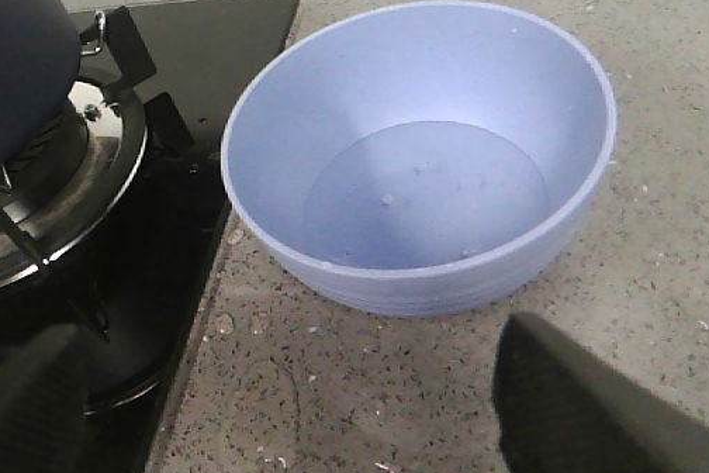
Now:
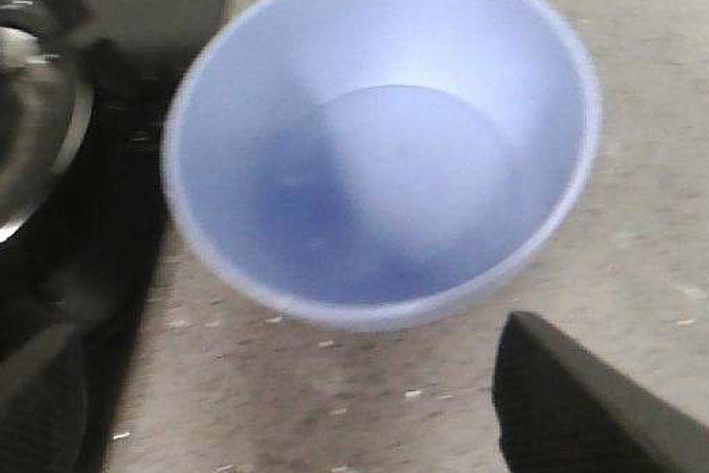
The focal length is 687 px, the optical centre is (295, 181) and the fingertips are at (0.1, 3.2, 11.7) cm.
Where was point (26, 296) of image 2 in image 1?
[84, 321]
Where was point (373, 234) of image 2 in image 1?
[408, 236]
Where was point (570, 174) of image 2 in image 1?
[591, 168]
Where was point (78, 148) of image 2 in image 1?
[131, 179]
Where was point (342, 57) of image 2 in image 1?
[380, 92]
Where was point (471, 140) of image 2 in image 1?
[502, 163]
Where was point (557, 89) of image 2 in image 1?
[580, 108]
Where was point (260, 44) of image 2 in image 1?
[305, 75]
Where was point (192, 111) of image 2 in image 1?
[242, 124]
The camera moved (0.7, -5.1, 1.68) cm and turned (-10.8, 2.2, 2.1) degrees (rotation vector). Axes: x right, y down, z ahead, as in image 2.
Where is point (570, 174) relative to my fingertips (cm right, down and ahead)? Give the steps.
Same point in image 1: (591, 168)
Lens distortion: small
Without the rotation = (591, 168) rotated by (10.8, -2.2, -2.1) degrees = (563, 27)
Parallax in y = 27 - 174 = -147 px
Pixels from centre = 27 - 181 = -154 px
Depth = (focal length × move down - pixels from centre × move ahead) / parallax = (687 × (-5.1) - (-154) × 1.68) / (-147) = (-3503.7 - (-258.72)) / (-147) = -3244.98 / (-147) = 22.1 cm
Right of the camera = (x - centre x) × depth / focal length = (570 - 295) × 22.1 / 687 = 8.8 cm
Down from the camera = (y - centre y) × depth / focal length = (174 - 181) × 22.1 / 687 = -0.2 cm
Offset = (right, down, depth) - fingertips = (8.8, -0.2, 22.1) - (0.1, 3.2, 11.7) = (8.7, -3.4, 10.4) cm
Is that point where the fingertips would close? no
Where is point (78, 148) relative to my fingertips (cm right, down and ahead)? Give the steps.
Same point in image 1: (131, 179)
Lens distortion: small
Without the rotation = (131, 179) rotated by (10.8, -2.2, -2.1) degrees = (97, 54)
Parallax in y = 54 - 148 = -94 px
Pixels from centre = 54 - 181 = -127 px
Depth = (focal length × move down - pixels from centre × move ahead) / parallax = (687 × (-5.1) - (-127) × 1.68) / (-94) = (-3503.7 - (-213.36)) / (-94) = -3290.34 / (-94) = 35.0 cm
Right of the camera = (x - centre x) × depth / focal length = (78 - 295) × 35.0 / 687 = -11.1 cm
Down from the camera = (y - centre y) × depth / focal length = (148 - 181) × 35.0 / 687 = -1.7 cm
Offset = (right, down, depth) - fingertips = (-11.1, -1.7, 35.0) - (0.1, 3.2, 11.7) = (-11.2, -4.9, 23.3) cm
Is that point where the fingertips would close? no
